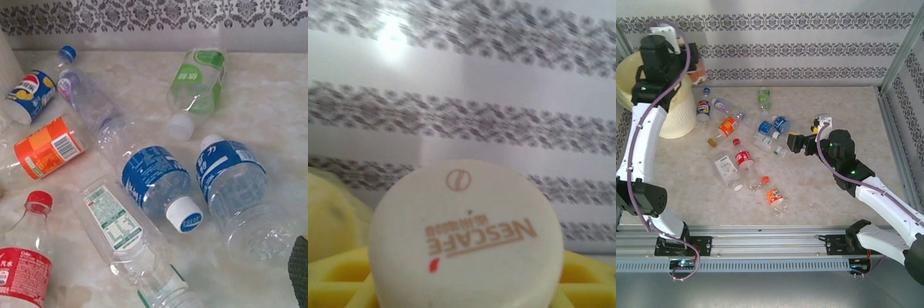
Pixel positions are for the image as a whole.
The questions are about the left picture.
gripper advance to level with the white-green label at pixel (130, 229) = 17.3 cm
